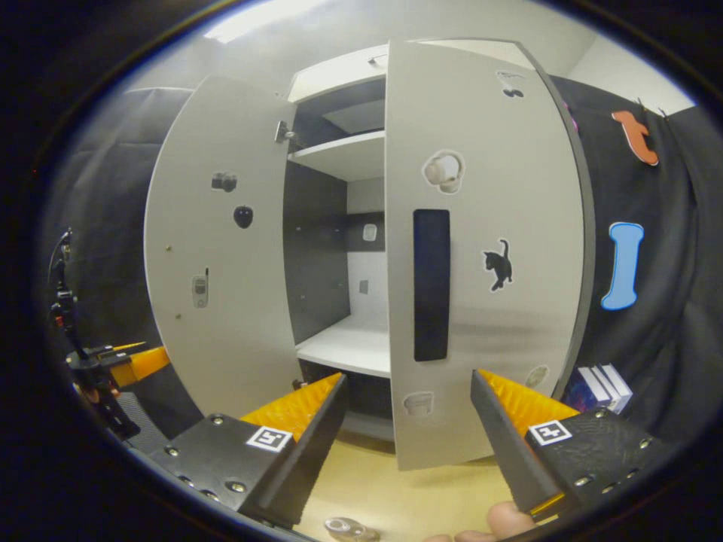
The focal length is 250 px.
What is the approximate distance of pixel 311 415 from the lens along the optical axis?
3.76 inches

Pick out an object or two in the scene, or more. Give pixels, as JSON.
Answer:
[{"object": "half-open cabinet doors", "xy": [479, 256]}]

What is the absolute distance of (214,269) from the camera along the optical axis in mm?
333

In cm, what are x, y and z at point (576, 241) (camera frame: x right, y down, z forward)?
(27.9, -4.8, 22.1)

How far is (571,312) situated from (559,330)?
0.113 feet

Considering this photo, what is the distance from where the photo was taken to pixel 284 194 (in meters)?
0.474

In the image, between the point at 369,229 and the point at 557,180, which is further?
the point at 369,229

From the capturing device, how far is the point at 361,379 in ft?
2.236

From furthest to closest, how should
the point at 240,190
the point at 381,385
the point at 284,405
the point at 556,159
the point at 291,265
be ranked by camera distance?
1. the point at 381,385
2. the point at 291,265
3. the point at 240,190
4. the point at 556,159
5. the point at 284,405

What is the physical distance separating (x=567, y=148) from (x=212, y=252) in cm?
55.4

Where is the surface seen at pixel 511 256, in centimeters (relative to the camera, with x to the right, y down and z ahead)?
(17.9, -2.1, 24.8)

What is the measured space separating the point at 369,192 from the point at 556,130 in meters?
0.523

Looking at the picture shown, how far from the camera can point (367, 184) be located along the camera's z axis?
2.166ft

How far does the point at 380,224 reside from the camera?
66.5 cm

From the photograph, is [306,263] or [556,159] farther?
[306,263]

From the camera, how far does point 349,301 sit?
2.502 feet

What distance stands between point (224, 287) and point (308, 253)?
0.259 m

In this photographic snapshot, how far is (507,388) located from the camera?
101 millimetres
